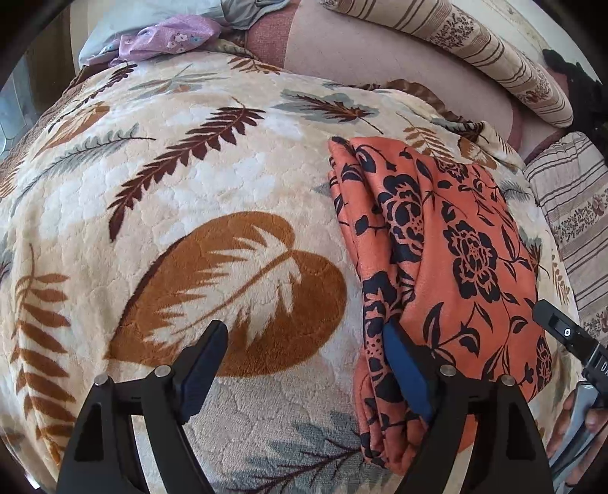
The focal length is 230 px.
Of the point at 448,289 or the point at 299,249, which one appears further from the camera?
the point at 299,249

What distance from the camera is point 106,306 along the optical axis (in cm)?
11.0

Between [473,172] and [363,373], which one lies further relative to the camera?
[473,172]

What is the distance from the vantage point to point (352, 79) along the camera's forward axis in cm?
36.7

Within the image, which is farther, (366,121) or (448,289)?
(366,121)

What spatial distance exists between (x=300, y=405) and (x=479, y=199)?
0.243m

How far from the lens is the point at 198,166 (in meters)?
0.179

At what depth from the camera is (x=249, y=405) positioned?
0.348 feet

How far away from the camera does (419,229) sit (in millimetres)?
129

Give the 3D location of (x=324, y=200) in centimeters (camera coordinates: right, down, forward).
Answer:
(1.7, -4.9, 18.5)

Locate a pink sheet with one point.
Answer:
[361, 49]

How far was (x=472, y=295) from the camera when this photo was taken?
12.0cm

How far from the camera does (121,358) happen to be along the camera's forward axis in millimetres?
98

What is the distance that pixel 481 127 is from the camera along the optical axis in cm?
33.7

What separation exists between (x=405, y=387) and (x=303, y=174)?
0.177 meters

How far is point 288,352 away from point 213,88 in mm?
354

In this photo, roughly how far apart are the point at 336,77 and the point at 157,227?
1.485 ft

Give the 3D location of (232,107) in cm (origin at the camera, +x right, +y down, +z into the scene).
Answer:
(-8.6, -18.7, 23.0)

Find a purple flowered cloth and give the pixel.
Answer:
[171, 38]
